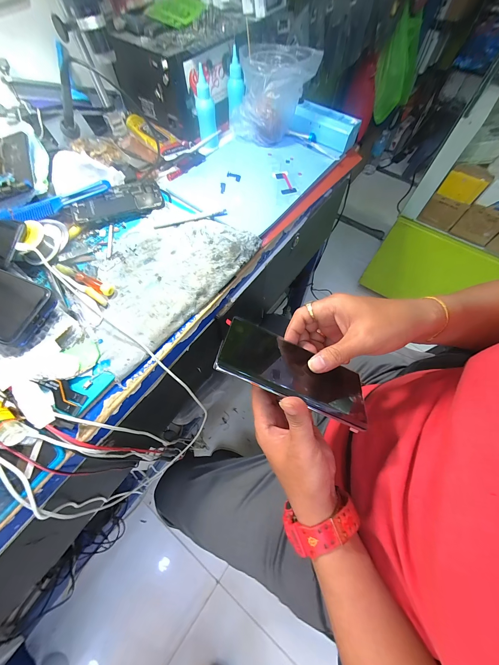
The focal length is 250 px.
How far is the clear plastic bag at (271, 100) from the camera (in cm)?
46.4
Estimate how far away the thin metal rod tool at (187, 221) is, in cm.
41.9
